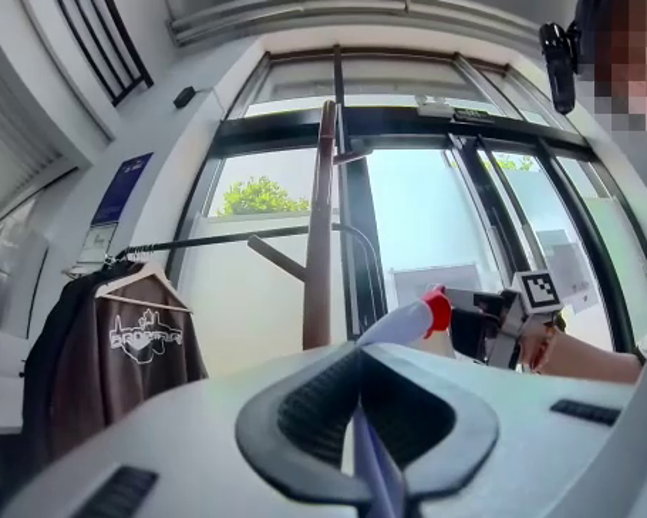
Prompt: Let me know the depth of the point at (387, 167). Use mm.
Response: Close to 1203 mm.

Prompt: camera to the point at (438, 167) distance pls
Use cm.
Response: It's 117 cm away.

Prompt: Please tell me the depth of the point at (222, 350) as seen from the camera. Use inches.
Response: The camera is 37 in from the point at (222, 350).

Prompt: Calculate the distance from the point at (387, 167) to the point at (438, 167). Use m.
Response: I'd say 0.35 m.

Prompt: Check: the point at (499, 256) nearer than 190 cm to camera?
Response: Yes

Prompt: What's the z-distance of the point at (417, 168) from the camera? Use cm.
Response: About 118 cm from the camera.

